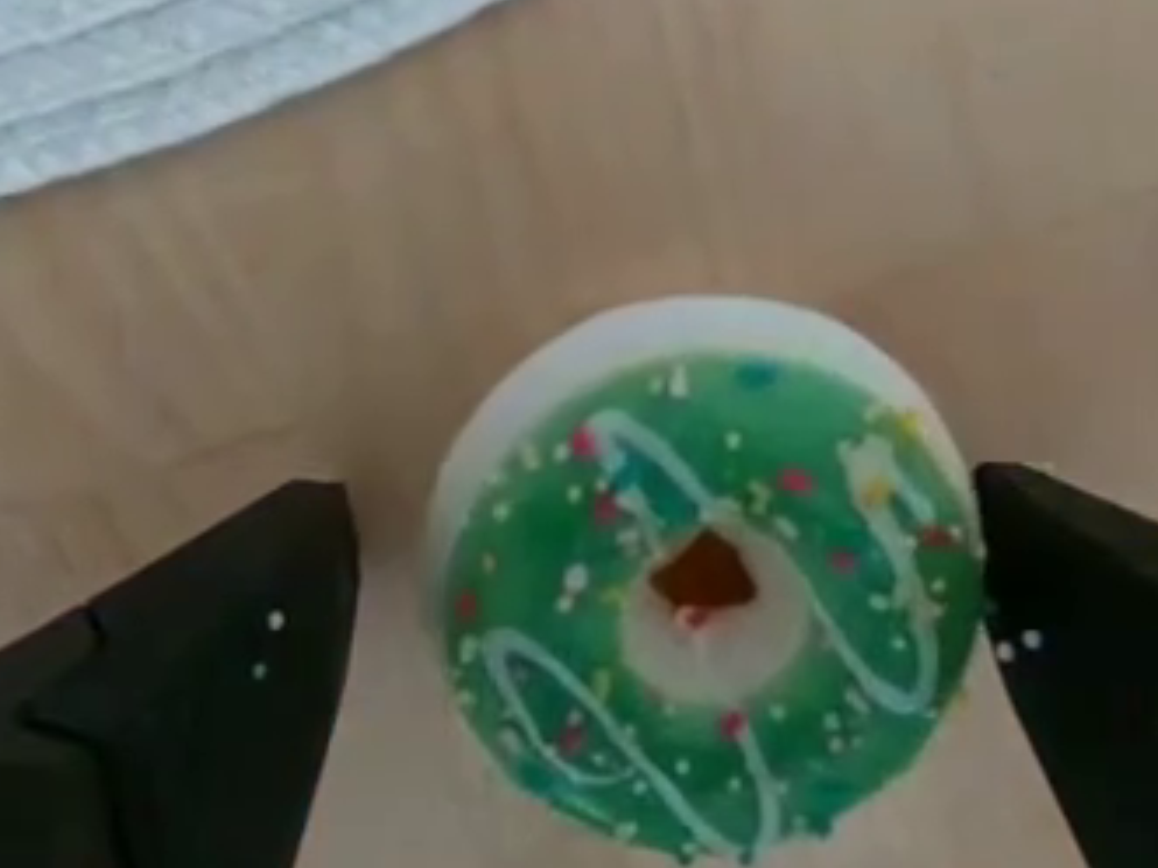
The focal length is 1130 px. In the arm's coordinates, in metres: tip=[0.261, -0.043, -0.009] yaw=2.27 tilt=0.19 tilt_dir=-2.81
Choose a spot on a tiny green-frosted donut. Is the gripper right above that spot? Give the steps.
Tiny green-frosted donut: pixel (711, 579)
Going straight down, the gripper lands at: (665, 506)
Gap right in the picture ~ 0.001 m
Gap up in the picture ~ 0.001 m
Picture right, in the arm's axes = (cos(yaw), sin(yaw)) = (cos(2.27), sin(2.27)) = (-0.644, 0.765)
Picture up, in the arm's axes = (-sin(yaw), cos(yaw)) = (-0.765, -0.644)
Move = gap right * picture right + gap up * picture up = 0.001 * (-0.644, 0.765) + 0.001 * (-0.765, -0.644) = (-0.001, 0.000) m
Goal = tip + move = (0.261, -0.043) + (-0.001, 0.000) = (0.260, -0.043) m
Distance to move = sqrt((-0.001)**2 + 0.000**2) = 0.001 m
Lined up (within 0.02 m)? 0.001 < 0.02, so yes
